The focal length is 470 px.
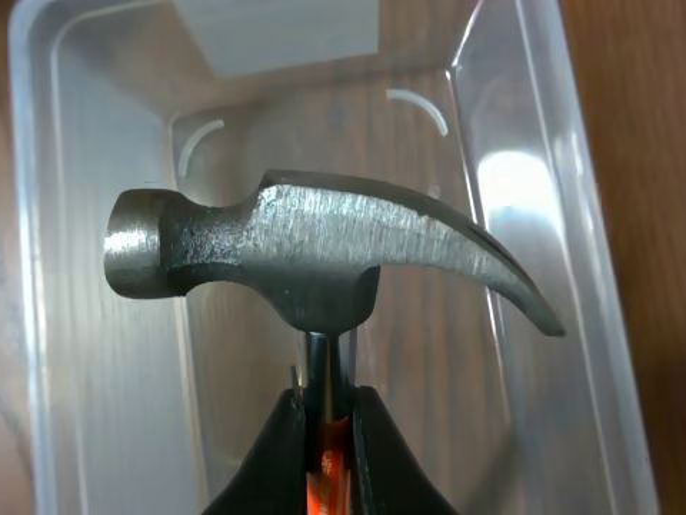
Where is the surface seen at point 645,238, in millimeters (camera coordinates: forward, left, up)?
(236, -150, 10)

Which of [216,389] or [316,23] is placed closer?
[316,23]

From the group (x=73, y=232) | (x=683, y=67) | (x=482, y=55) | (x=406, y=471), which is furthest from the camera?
(x=683, y=67)

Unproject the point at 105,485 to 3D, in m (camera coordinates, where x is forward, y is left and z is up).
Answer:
(0.175, 0.093, -0.089)

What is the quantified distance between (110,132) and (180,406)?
5.62 inches

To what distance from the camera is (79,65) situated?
0.177 m

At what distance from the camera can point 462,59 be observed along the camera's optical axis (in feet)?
0.783

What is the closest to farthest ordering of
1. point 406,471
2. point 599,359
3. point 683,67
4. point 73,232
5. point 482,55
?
point 406,471 → point 599,359 → point 73,232 → point 482,55 → point 683,67

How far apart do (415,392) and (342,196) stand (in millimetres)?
191

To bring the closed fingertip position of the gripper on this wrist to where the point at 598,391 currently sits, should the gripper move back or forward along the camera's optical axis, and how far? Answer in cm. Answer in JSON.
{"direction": "forward", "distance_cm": 4.3}

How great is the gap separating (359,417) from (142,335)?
20.1cm

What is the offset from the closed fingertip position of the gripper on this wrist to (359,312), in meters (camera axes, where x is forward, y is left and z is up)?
(-0.023, -0.007, 0.026)

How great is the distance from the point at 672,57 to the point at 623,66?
2.4cm

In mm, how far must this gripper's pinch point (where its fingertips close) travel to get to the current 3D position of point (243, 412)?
161

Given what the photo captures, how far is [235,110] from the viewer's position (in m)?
0.252

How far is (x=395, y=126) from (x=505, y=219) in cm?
7.4

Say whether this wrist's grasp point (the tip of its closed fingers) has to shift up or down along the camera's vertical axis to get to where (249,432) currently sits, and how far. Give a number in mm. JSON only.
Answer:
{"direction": "down", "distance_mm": 57}

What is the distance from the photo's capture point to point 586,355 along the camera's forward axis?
14.0 cm

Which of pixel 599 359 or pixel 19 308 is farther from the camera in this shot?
pixel 19 308

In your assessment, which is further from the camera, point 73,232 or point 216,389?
point 216,389

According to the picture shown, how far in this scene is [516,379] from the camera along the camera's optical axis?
233 millimetres

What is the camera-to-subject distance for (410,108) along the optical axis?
9.72 inches

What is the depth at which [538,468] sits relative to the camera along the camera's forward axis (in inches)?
9.05

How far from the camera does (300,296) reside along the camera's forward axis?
0.069m

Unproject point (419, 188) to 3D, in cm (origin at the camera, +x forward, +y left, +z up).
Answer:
(24.4, -4.0, 3.6)

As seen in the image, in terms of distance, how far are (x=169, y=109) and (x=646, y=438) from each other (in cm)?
29.1

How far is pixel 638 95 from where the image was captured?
24.1 cm
